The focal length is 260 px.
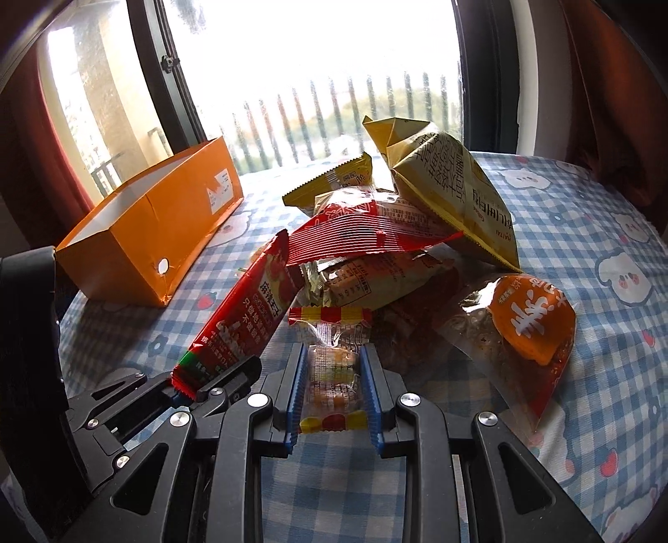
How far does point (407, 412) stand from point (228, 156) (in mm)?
394

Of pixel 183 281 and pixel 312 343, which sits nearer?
pixel 312 343

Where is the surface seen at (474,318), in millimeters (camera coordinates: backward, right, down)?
(-139, 86, 19)

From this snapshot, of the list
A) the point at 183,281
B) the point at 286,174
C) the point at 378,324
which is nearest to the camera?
the point at 378,324

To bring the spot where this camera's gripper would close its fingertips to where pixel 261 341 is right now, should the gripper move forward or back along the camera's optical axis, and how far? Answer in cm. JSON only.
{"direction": "forward", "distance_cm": 3.2}

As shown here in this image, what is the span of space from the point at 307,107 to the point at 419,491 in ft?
7.027

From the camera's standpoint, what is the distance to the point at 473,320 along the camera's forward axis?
0.138 metres

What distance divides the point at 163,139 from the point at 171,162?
233.1 centimetres

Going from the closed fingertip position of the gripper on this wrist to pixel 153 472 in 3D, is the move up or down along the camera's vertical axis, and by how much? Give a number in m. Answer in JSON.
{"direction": "down", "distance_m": 0.016}

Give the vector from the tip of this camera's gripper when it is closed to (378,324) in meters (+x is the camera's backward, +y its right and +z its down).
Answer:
(-0.039, 0.029, -0.011)

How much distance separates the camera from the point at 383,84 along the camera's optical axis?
1.414 meters

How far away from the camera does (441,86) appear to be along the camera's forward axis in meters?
1.338

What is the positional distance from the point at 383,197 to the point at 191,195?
240 mm

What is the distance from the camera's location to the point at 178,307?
0.242 metres

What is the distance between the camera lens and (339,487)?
0.373 ft

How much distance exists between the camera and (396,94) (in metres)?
1.461

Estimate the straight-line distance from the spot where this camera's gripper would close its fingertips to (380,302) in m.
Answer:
0.050

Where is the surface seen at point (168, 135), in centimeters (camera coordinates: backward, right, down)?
(-51.1, -45.4, -41.9)

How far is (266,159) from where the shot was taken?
199.7cm

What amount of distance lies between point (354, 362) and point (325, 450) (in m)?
0.068

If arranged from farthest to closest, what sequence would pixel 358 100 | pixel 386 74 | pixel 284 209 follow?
pixel 358 100, pixel 386 74, pixel 284 209

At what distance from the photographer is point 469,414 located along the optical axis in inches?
5.00

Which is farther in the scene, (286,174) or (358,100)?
(358,100)

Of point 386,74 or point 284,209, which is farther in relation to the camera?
point 386,74

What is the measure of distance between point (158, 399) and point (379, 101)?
6.782ft

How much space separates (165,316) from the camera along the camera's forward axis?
237 mm

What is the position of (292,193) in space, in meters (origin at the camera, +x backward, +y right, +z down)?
(-0.231, -0.039, -0.089)
